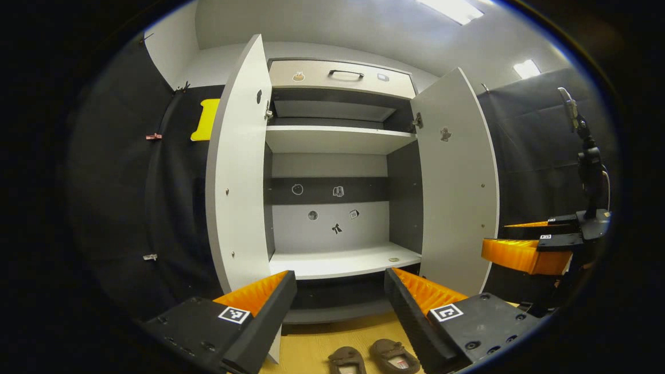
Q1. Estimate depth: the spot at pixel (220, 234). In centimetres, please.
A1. 18.6 cm.

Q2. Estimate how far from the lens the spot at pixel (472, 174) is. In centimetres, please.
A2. 31.9 cm.

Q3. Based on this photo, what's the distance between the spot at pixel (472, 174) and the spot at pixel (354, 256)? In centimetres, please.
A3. 45.8 cm.

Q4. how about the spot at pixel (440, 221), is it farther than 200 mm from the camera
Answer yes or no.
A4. Yes.

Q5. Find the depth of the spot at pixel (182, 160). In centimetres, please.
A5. 75.1 cm.

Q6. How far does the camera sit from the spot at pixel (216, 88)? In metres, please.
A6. 0.854 m.

